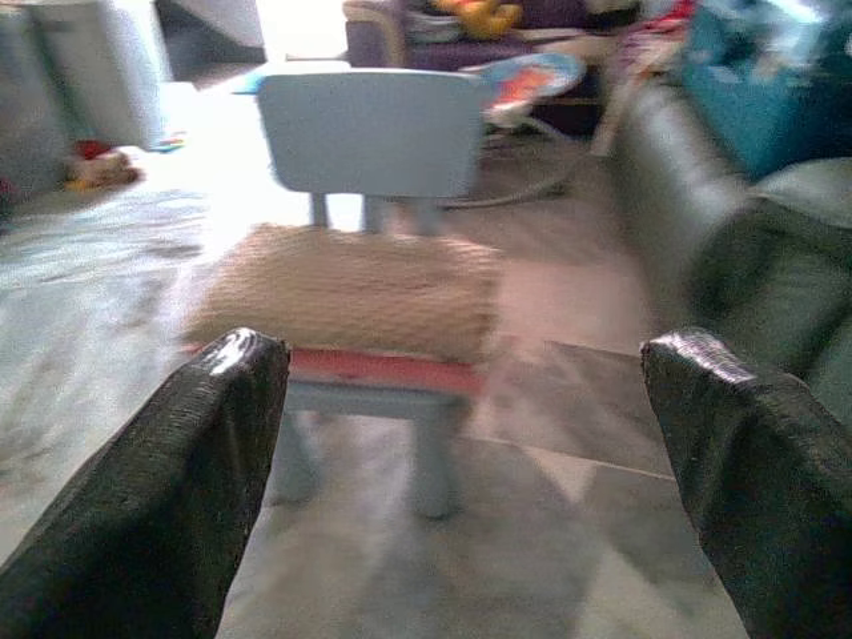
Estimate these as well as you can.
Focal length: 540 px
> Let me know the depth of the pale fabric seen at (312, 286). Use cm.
It's about 81.1 centimetres away.
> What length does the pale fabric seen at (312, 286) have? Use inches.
Approximately 17.0 inches.
